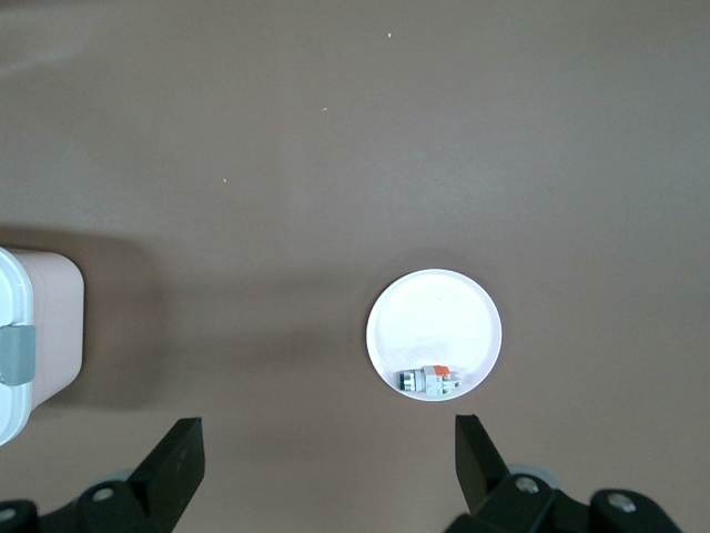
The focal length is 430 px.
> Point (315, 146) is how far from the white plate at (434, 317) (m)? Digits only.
0.286
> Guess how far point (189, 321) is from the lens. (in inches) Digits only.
24.0
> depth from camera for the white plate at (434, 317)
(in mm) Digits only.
598
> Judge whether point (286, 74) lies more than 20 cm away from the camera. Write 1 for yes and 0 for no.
1
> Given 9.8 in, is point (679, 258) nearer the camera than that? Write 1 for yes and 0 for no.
0
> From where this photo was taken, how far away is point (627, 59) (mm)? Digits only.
562
